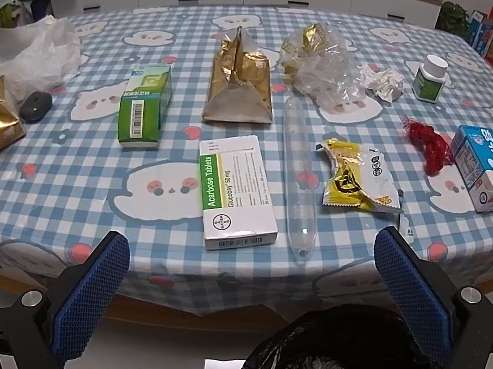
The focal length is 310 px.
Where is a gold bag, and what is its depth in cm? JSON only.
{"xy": [239, 85], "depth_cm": 32.0}
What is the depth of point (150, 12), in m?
0.633
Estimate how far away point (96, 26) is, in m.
0.592
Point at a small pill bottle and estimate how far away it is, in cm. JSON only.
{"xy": [431, 78], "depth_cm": 39.8}
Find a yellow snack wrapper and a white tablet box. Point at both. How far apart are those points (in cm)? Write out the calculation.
Yellow snack wrapper: pixel (356, 180), depth ≈ 31.1 cm
White tablet box: pixel (237, 190), depth ≈ 27.4 cm
Offset across the image ≈ 12.5 cm
Depth offset = 31.1 − 27.4 = 3.7 cm
Total distance = √(offset across the image² + depth offset²) = √(12.5² + 3.7²) = 13.0 cm
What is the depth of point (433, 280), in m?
0.071
